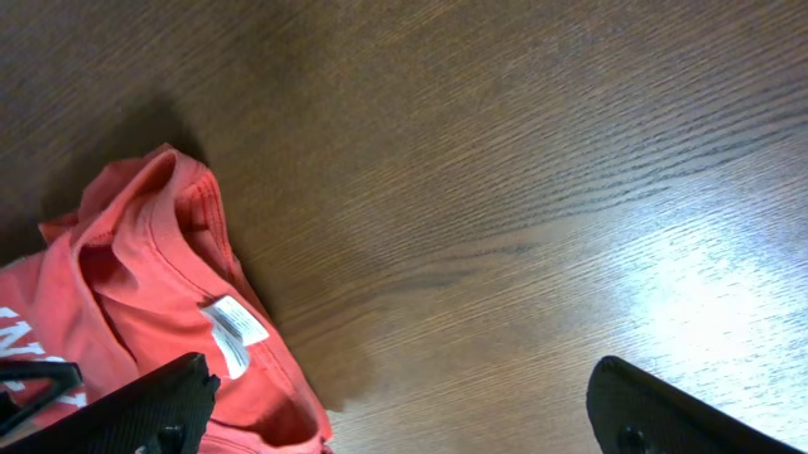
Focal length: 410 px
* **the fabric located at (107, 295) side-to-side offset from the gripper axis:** Left: 15.1 centimetres
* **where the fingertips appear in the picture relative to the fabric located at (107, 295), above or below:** Below
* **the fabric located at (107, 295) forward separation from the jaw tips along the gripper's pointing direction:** 10.2 centimetres
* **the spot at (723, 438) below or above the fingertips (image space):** Below
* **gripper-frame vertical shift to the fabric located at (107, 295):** Down: 4.8 centimetres
